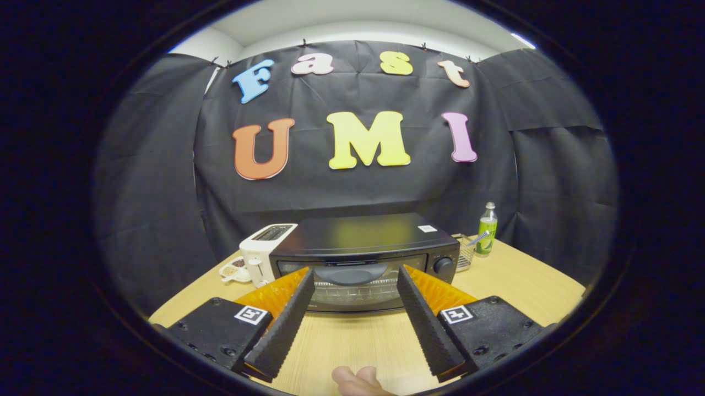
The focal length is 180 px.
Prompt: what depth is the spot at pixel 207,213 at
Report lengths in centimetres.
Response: ~65.7 cm.

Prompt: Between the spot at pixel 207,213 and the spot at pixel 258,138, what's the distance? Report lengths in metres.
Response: ~0.488 m.

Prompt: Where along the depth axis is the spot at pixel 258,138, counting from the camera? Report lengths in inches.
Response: ~26.7 in.

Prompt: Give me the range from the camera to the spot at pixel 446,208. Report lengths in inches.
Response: ~29.3 in.

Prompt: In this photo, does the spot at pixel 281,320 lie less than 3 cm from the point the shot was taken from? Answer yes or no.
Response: No.

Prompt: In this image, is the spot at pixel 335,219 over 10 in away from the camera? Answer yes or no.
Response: Yes.

